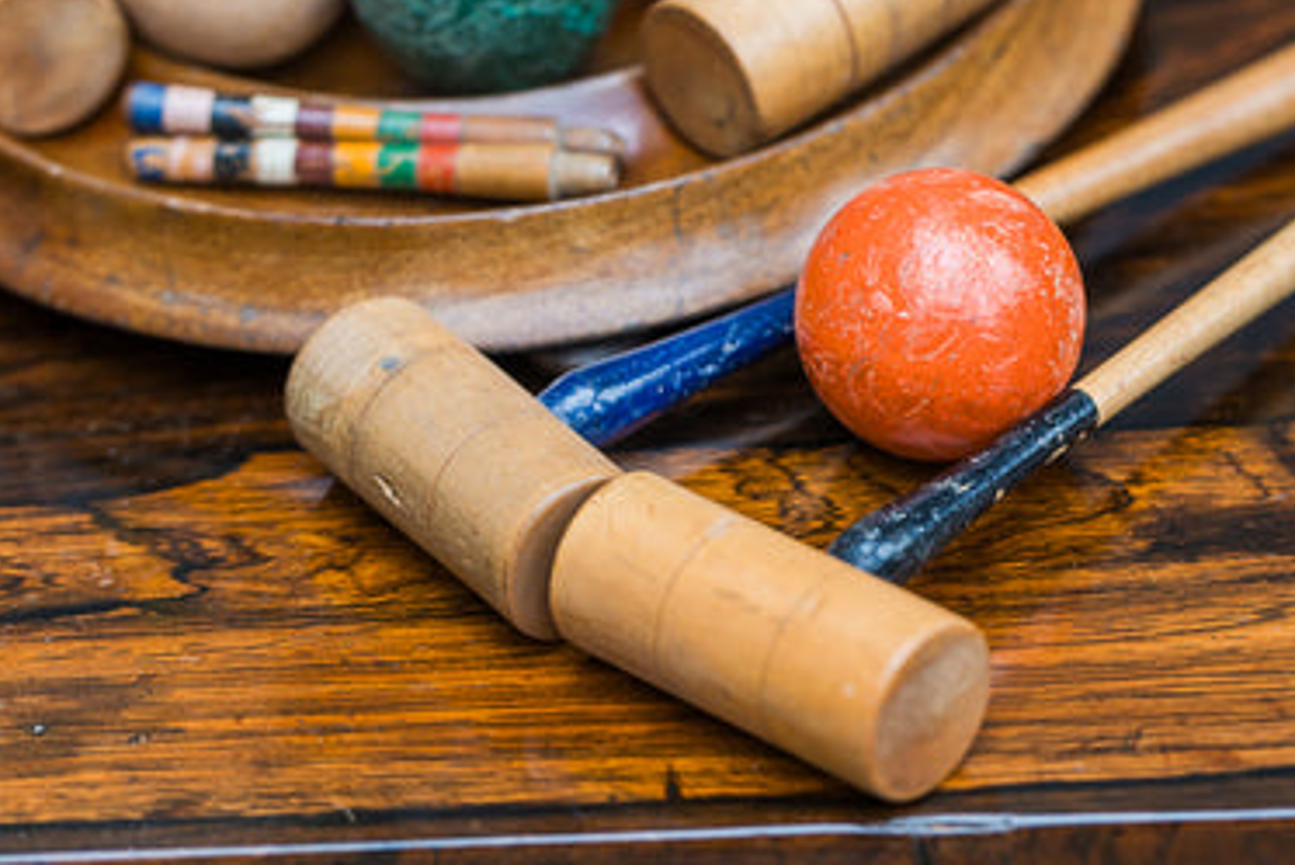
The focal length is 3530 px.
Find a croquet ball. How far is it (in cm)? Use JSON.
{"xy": [939, 314], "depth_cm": 47.9}
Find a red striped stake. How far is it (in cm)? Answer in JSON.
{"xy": [338, 119], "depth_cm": 52.1}
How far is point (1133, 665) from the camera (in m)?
0.469
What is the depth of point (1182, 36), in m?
0.589
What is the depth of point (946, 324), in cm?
47.9
